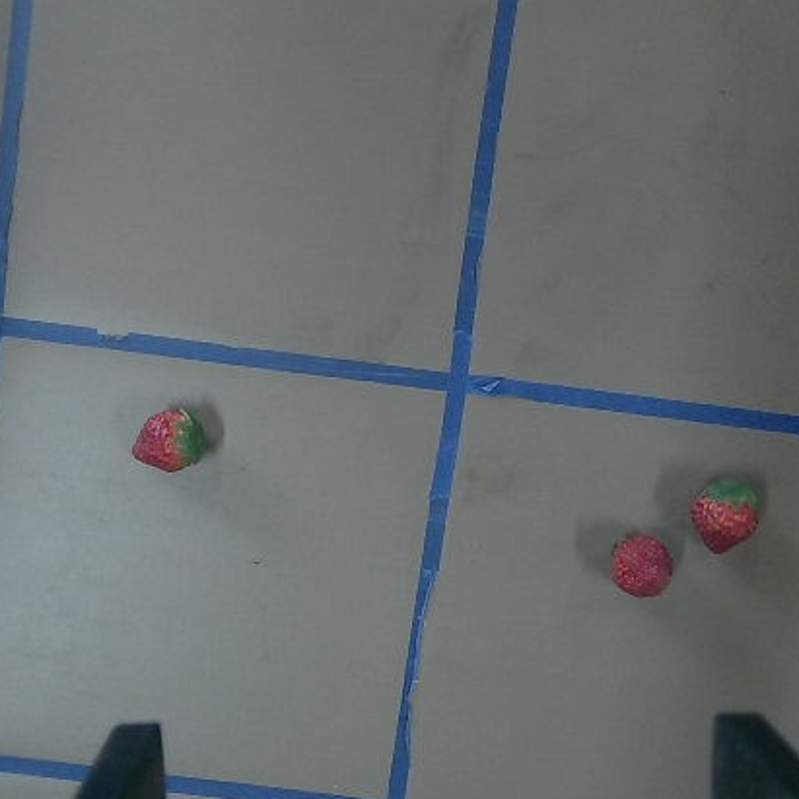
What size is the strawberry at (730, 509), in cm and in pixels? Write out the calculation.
Real size ≈ 3.4 cm
Edges: (698, 528), (757, 494)
Size in pixels = √((757 - 698)² + (528 - 494)²) = 68 px
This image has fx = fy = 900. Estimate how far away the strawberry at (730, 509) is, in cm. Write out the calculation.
Distance = focal length · real size / size in pixels = 900 · 3.4 / 68 = 45.0 cm
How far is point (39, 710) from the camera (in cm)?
48.6
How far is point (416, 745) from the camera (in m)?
0.49
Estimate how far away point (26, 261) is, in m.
0.46
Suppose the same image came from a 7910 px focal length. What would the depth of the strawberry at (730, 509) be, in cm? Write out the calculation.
Distance = focal length · real size / size in pixels = 7910 · 3.4 / 68 = 395.5 cm
